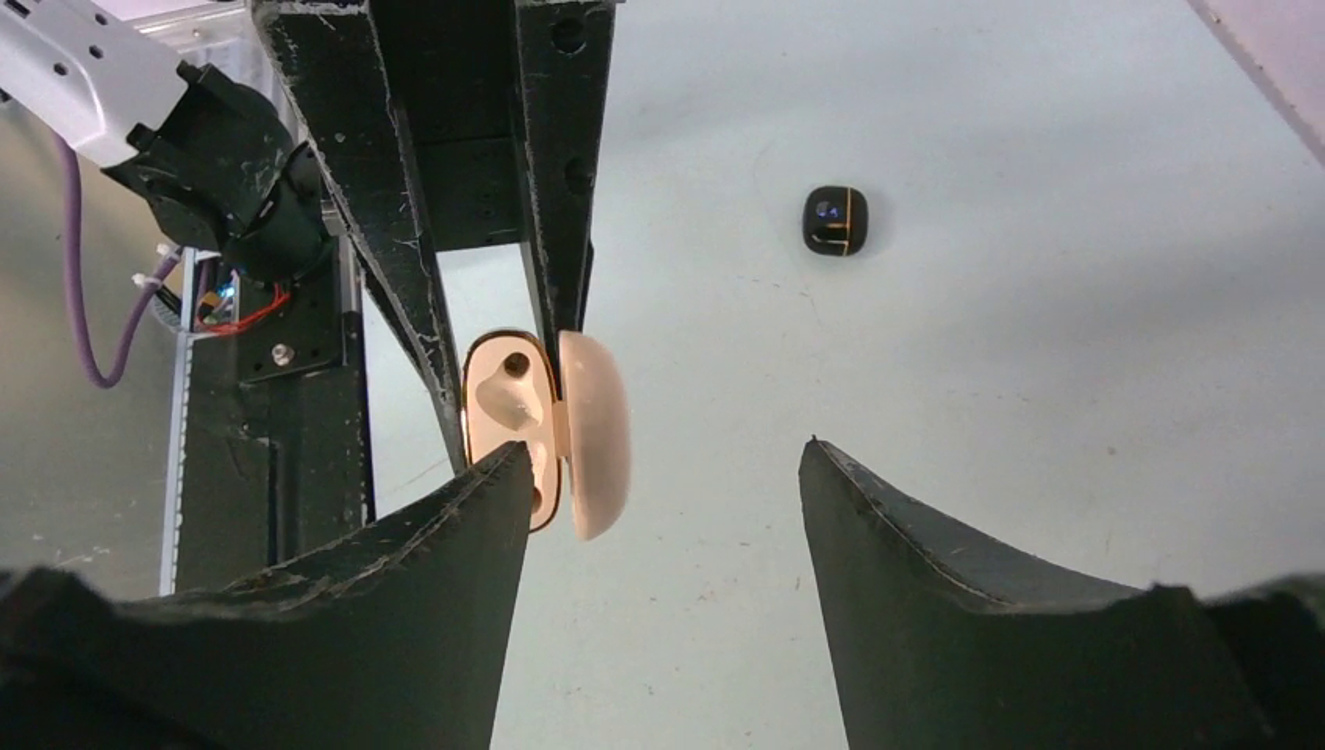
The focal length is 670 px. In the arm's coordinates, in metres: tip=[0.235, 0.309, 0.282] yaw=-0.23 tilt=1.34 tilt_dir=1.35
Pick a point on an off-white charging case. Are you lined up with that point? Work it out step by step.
Off-white charging case: pixel (572, 428)
Going straight down, the gripper lands at: (682, 607)
Error right in the picture ~ -0.022 m
Error up in the picture ~ 0.009 m
Picture right, in the arm's axes = (cos(yaw), sin(yaw)) = (cos(-0.23), sin(-0.23)) = (0.974, -0.228)
Picture up, in the arm's axes = (-sin(yaw), cos(yaw)) = (0.228, 0.974)
Move = error right * picture right + error up * picture up = -0.022 * (0.974, -0.228) + 0.009 * (0.228, 0.974) = (-0.019, 0.014) m
Goal = tip + move = (0.235, 0.309) + (-0.019, 0.014) = (0.216, 0.323) m
Length of the move = sqrt((-0.019)**2 + 0.014**2) = 0.024 m
Lined up (within 0.02 m)? 0.024 >= 0.02, so no
